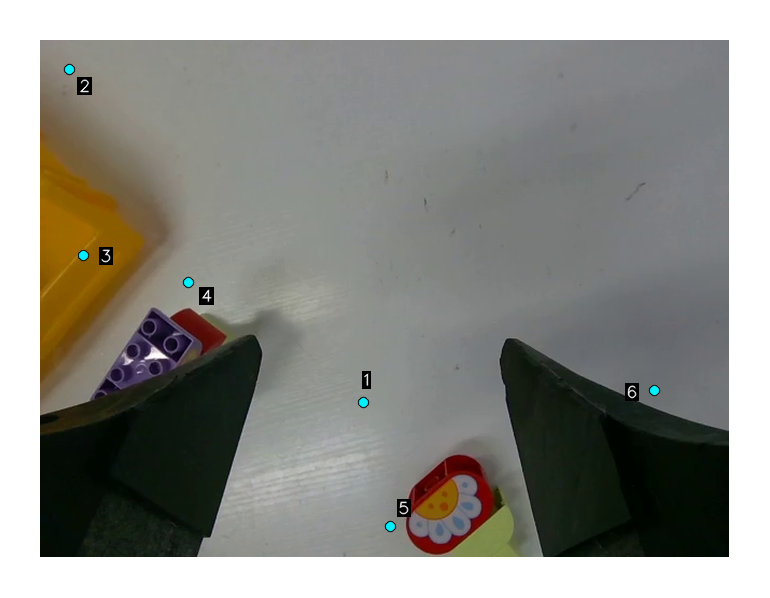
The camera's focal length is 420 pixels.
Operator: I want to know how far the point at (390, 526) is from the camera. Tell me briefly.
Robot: That's 0.310 m.
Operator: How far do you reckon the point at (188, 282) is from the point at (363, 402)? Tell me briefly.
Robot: Looks like 0.165 m.
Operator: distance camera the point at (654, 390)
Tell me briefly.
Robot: It's roughly 0.297 m from the lens.
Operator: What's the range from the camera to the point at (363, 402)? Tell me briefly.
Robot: Roughly 0.314 m.
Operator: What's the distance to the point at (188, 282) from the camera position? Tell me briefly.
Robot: Estimated at 0.329 m.
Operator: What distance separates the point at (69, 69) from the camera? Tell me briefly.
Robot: It's about 0.342 m away.
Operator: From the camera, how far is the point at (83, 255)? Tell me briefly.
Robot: Looks like 0.290 m.
